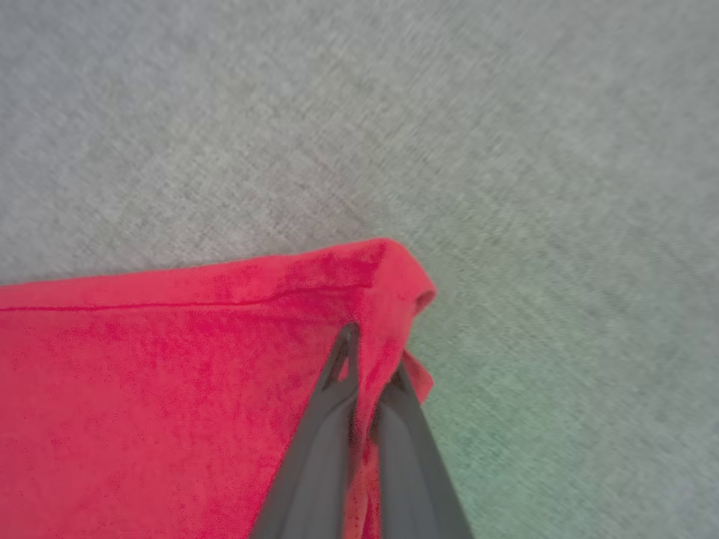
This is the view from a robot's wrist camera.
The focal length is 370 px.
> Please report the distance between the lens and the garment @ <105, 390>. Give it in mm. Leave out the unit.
108
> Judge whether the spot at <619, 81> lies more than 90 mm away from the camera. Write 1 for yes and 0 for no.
1
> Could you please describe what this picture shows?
A gripper with two dark grey fingers is pinching the corner of a piece of red fabric over a plain greyish surface.
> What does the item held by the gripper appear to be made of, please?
Soft woven or knitted fabric
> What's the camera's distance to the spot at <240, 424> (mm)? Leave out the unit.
109
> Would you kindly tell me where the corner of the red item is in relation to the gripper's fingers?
The corner of the red item is between the gripper's two fingers.
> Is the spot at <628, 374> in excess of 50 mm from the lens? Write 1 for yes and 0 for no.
1
